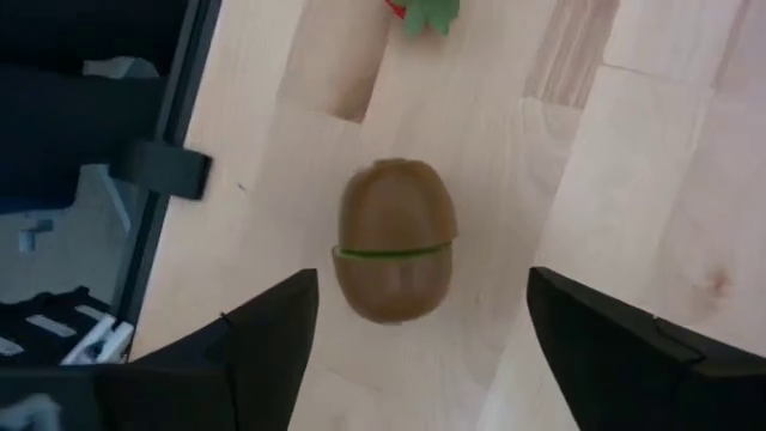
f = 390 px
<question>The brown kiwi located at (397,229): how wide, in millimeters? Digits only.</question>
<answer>43</answer>
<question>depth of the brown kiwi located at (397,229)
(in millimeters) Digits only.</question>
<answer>140</answer>
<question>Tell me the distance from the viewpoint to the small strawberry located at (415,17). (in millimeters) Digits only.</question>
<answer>159</answer>
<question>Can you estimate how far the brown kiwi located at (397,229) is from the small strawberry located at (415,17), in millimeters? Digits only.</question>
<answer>89</answer>
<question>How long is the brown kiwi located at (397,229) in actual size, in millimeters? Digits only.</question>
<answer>62</answer>
